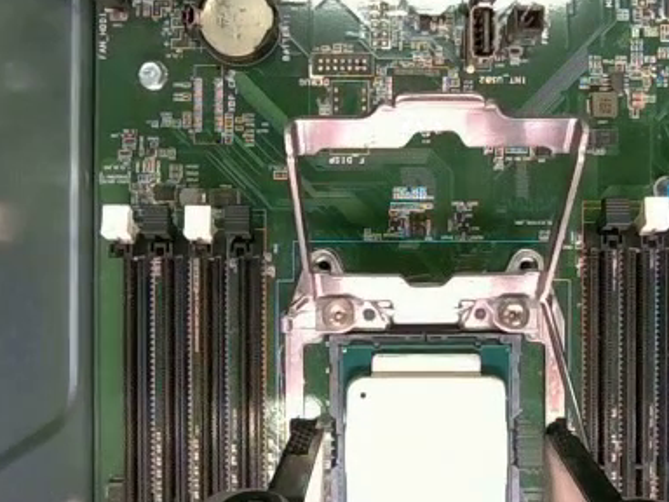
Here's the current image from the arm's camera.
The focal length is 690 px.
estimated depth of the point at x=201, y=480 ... 7.7 inches.
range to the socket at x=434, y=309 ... 7.2 inches.
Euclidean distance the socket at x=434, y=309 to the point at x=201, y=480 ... 3.1 inches.
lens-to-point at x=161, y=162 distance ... 7.6 inches.
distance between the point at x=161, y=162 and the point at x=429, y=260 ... 3.1 inches.
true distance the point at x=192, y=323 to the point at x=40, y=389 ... 1.6 inches.
